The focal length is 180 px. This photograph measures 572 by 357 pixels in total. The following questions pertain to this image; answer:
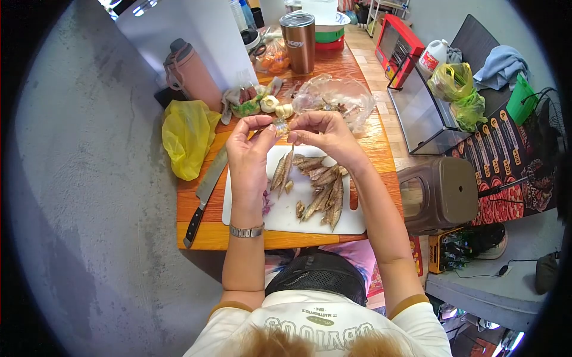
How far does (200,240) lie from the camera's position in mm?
403

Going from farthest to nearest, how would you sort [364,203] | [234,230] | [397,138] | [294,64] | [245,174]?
[397,138], [294,64], [364,203], [234,230], [245,174]

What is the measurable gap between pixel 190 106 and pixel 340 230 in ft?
1.41

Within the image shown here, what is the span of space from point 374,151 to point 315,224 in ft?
0.73

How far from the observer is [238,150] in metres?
0.26

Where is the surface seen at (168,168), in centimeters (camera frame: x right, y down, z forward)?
(-32.4, -2.9, 41.3)

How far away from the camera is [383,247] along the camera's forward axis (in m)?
0.30

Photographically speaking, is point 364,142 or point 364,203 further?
point 364,142

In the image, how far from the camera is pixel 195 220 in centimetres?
39.8

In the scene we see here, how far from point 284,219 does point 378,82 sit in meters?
1.50

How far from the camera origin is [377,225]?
0.31 metres

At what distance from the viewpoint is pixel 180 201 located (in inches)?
16.61

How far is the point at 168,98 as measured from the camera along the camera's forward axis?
35.6cm

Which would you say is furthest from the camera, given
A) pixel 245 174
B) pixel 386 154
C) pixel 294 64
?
pixel 294 64

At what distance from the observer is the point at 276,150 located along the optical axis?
1.401 ft

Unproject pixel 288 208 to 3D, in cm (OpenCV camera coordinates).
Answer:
(-0.2, 6.3, 39.8)

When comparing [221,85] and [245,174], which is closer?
[245,174]

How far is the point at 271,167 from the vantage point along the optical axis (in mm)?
420

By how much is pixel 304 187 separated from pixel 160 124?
40.2 centimetres

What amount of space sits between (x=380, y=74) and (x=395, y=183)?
1426mm

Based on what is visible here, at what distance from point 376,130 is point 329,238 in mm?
289

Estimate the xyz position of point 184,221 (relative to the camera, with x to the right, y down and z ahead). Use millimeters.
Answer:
(-273, 108, 411)

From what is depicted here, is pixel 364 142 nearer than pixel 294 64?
Yes
